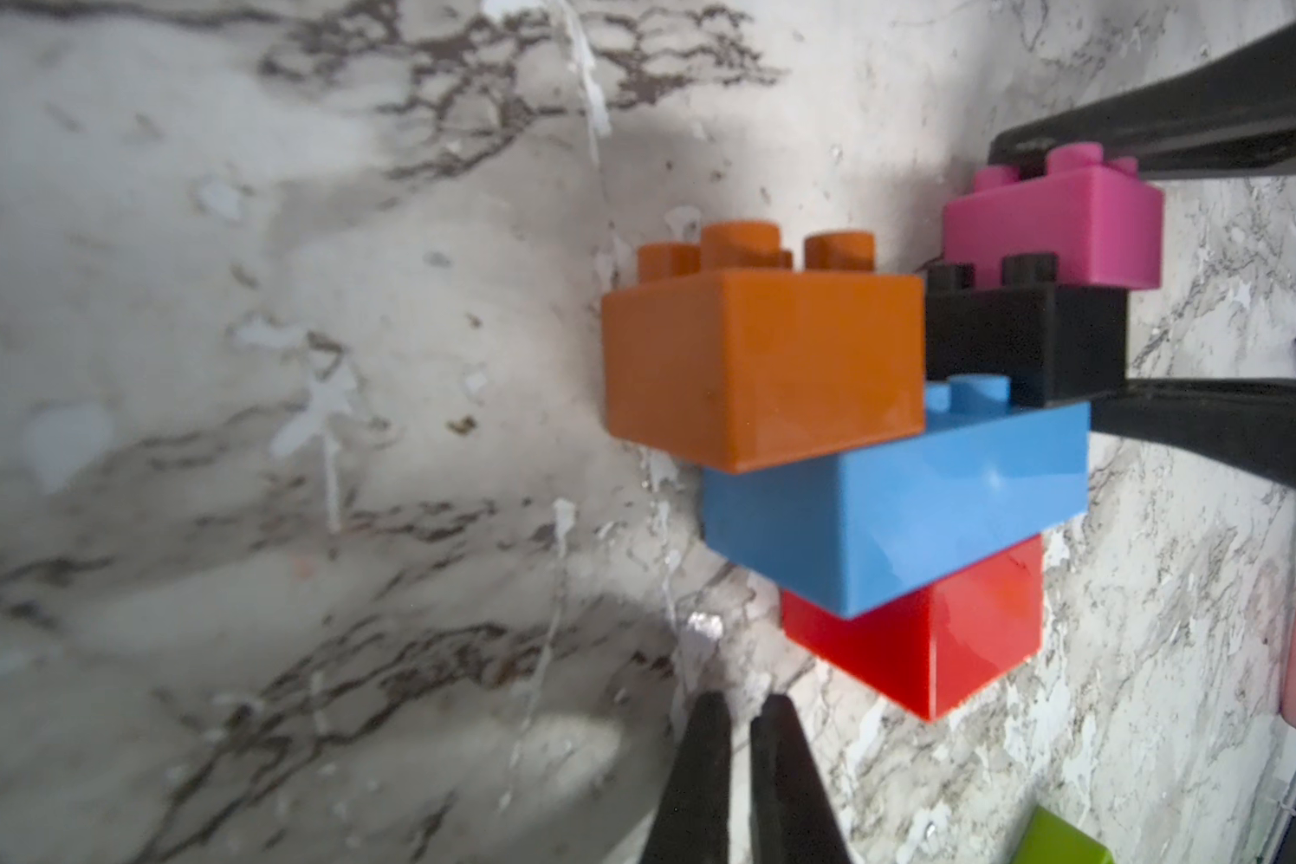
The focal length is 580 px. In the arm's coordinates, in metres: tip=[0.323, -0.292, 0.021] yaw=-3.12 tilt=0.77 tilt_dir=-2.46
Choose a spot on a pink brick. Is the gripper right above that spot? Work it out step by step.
Pink brick: pixel (1084, 215)
Going straight down, the gripper lands at: (714, 699)
Gap right in the image ≈ 0.042 m
Gap up in the image ≈ 0.075 m
Image right, in the arm's axes = (cos(yaw), sin(yaw)) = (cos(-3.12), sin(-3.12)) = (-1.000, -0.022)
Image up, in the arm's axes = (-sin(yaw), cos(yaw)) = (0.022, -1.000)
Move = gap right × image right + gap up × image up = 0.042 × (-1.000, -0.022) + 0.075 × (0.022, -1.000) = (-0.040, -0.076) m
Goal = tip + move = (0.323, -0.292) + (-0.040, -0.076) = (0.283, -0.368) m
Distance to move = √((-0.040)² + (-0.076)²) = 0.086 m
Lined up (within 0.02 m)? 0.086 ≥ 0.02, so no
